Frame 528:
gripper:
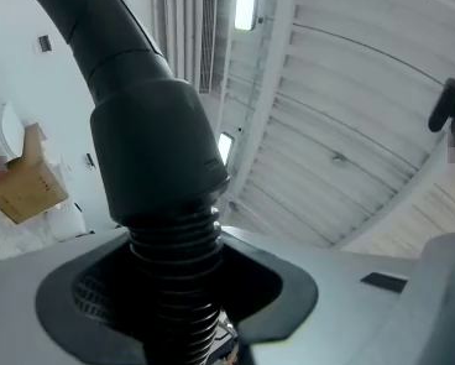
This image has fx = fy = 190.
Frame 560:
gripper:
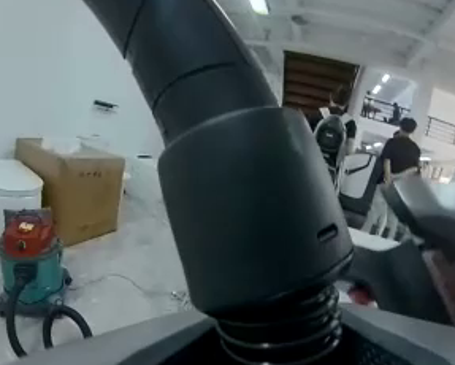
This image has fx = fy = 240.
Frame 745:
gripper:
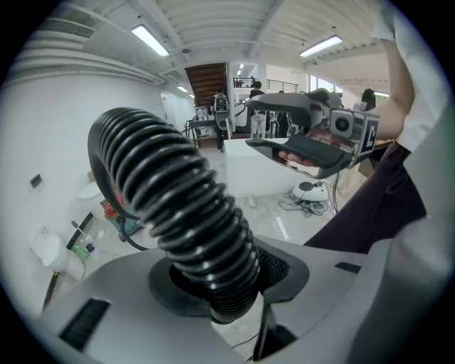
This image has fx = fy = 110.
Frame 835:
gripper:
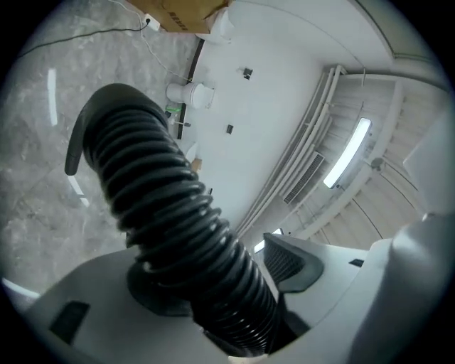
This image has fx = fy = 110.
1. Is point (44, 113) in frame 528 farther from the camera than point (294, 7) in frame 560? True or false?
false
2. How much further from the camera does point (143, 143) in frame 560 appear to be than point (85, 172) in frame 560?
5.6 feet
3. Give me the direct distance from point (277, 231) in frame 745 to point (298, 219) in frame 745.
1.0 feet
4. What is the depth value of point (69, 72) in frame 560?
6.7 feet
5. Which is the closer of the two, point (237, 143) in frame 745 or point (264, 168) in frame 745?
point (264, 168) in frame 745
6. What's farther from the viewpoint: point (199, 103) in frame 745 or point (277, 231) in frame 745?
point (199, 103) in frame 745
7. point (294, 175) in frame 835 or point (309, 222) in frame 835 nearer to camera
point (309, 222) in frame 835
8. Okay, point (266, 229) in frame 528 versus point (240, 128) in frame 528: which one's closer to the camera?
point (240, 128) in frame 528
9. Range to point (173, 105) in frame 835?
4.7 feet
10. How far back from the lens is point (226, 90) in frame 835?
5.3 feet
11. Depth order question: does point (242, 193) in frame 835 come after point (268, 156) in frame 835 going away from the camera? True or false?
true
